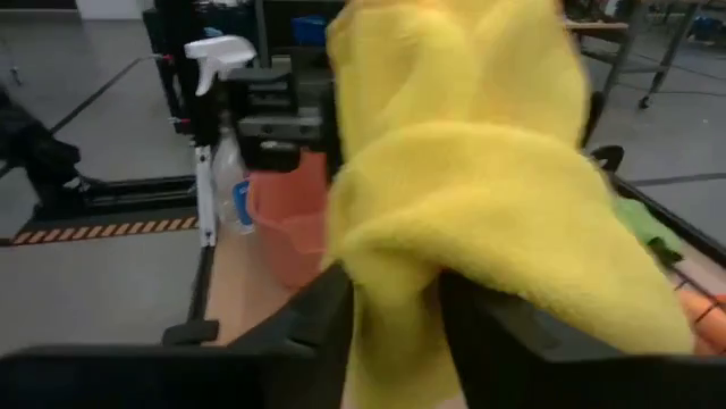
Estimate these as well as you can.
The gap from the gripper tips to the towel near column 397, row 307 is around 2 cm.
